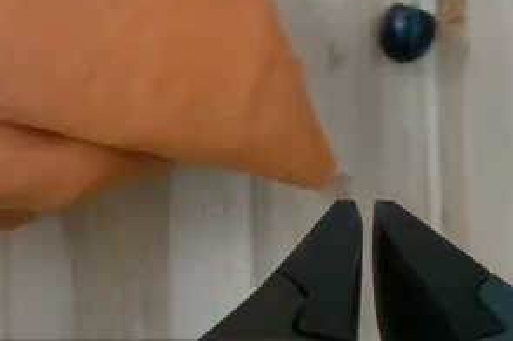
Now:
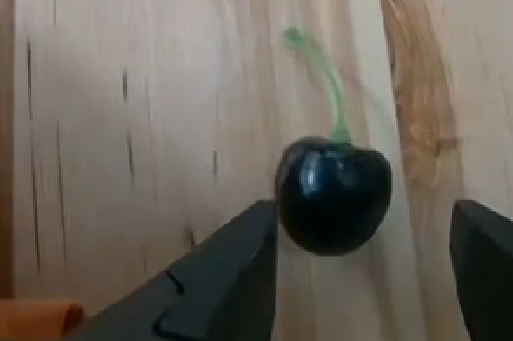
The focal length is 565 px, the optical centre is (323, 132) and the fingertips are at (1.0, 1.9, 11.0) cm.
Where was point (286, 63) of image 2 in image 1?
out of view
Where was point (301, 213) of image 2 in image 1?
[393, 38]
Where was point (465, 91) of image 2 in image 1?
out of view
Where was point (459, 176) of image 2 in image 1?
[463, 37]
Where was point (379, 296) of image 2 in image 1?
[420, 88]
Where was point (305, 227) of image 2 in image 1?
[390, 47]
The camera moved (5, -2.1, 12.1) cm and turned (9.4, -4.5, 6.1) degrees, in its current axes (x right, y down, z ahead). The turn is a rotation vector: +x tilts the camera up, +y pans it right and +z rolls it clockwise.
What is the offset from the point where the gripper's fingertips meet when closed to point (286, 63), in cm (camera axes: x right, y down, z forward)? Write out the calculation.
Match in image 1: out of view, so can't triangulate
Estimated depth ≈ 13.8 cm
Right of the camera = (x − centre x) × depth / focal length = (286 − 323) × 13.8 / 565 = -0.9 cm
Down from the camera = (y − centre y) × depth / focal length = (63 − 132) × 13.8 / 565 = -1.7 cm
Offset = (right, down, depth) − fingertips = (-0.9, -1.7, 13.8) − (1.0, 1.9, 11.0) = (-1.9, -3.6, 2.8) cm
If I closed now, would that point be between the fingertips? no
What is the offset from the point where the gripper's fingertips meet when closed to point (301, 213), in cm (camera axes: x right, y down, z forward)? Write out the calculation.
Match in image 1: (393, 38)
Lens distortion: small
Without the rotation = (393, 38) rotated by (-9.4, 4.5, -6.1) degrees = (432, 122)
Shift in x = 432 − 301 = 131 px
Pixels from centre = 432 − 323 = 109 px
Depth = (focal length × move right − pixels from centre × move ahead) / shift = (565 × 5 − 109 × 12.1) / 131 = (2825 − 1318.9) / 131 = 1506.1 / 131 = 11.5 cm
Right of the camera = (x − centre x) × depth / focal length = (301 − 323) × 11.5 / 565 = -0.4 cm
Down from the camera = (y − centre y) × depth / focal length = (213 − 132) × 11.5 / 565 = 1.6 cm
Offset = (right, down, depth) − fingertips = (-0.4, 1.6, 11.5) − (1.0, 1.9, 11.0) = (-1.4, -0.3, 0.5) cm
If I closed now, would that point be between the fingertips? maybe
